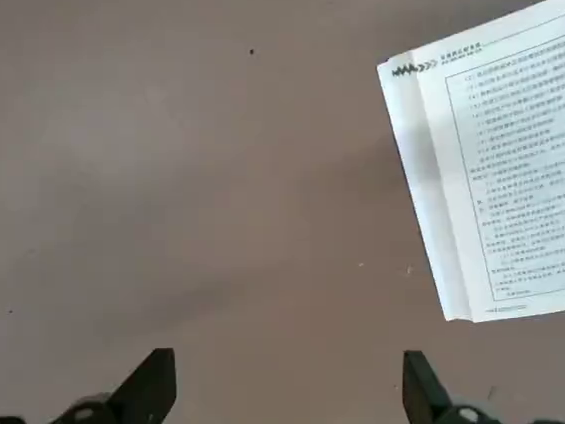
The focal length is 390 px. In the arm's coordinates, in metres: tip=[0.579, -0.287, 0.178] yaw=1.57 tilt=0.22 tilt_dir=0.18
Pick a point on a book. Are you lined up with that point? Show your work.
Book: at (520, 174)
Where the gripper would land: (297, 217)
Error right in the image ≈ 0.167 m
Error up in the image ≈ 0.042 m
Image right, in the arm's axes = (cos(yaw), sin(yaw)) = (cos(1.57), sin(1.57)) = (0.001, 1.000)
Image up, in the arm's axes = (-sin(yaw), cos(yaw)) = (-1.000, 0.001)
Move = error right × image right + error up × image up = 0.167 × (0.001, 1.000) + 0.042 × (-1.000, 0.001) = (-0.042, 0.167) m
Target = tip + move = (0.579, -0.287) + (-0.042, 0.167) = (0.537, -0.120) m
Length of the move = √((-0.042)² + 0.167²) = 0.172 m
Lined up (within 0.02 m)? 0.172 ≥ 0.02, so no
